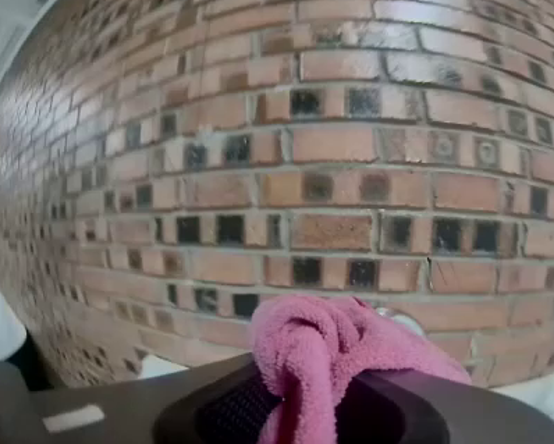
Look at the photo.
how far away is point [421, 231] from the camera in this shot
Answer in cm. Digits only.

24

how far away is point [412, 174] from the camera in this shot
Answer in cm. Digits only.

24

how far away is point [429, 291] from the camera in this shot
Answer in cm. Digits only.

24

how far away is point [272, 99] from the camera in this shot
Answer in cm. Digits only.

29

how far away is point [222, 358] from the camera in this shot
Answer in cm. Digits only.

34

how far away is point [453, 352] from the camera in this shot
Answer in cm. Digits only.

22

